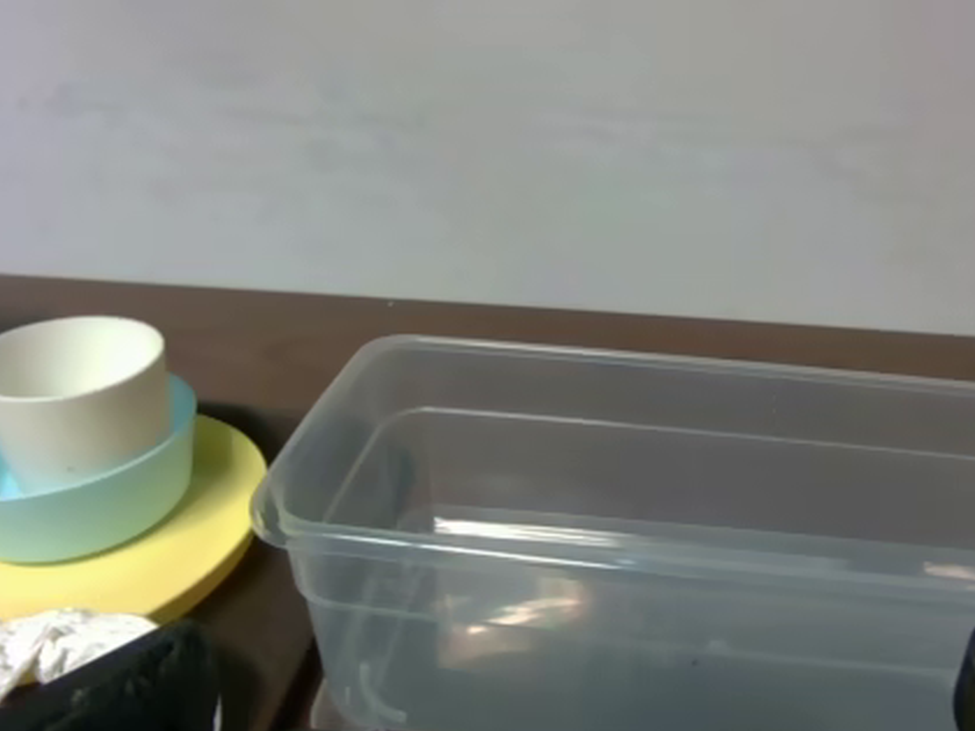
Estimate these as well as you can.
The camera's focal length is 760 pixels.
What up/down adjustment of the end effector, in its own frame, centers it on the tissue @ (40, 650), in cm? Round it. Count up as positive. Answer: -11
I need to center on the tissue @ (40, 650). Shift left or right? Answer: left
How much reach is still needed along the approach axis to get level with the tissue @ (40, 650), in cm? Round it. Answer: 13
